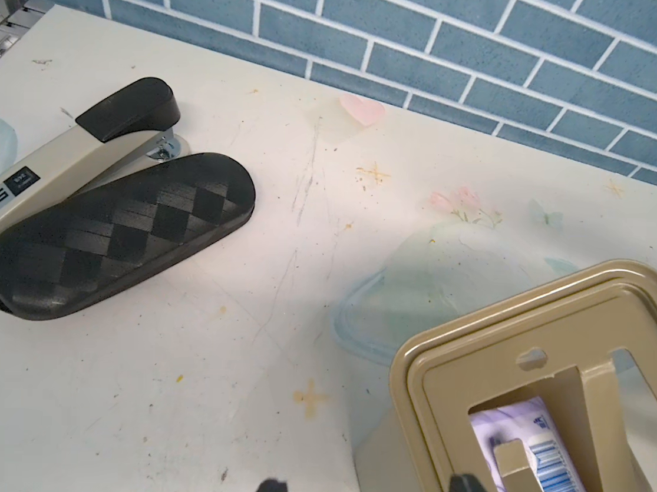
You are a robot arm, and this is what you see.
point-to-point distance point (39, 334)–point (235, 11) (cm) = 34.4
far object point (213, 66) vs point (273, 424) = point (213, 66)
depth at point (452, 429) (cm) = 14.2
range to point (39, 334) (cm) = 24.7
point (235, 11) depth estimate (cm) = 43.7
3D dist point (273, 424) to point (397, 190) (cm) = 22.8
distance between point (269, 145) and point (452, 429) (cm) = 29.8
